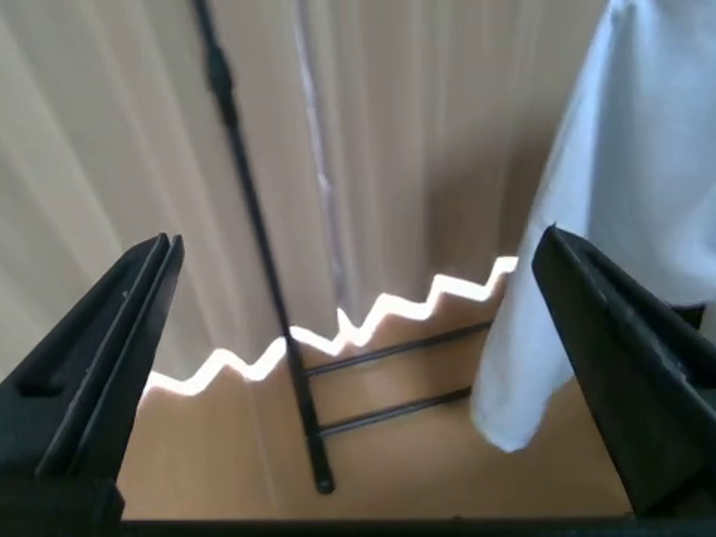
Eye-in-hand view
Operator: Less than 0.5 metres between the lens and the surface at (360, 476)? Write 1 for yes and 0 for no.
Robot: 0
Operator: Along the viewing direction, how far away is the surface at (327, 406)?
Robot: It's about 1233 millimetres away.
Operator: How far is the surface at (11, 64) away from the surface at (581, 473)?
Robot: 1283 millimetres
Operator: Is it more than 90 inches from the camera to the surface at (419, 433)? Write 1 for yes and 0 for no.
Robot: 0
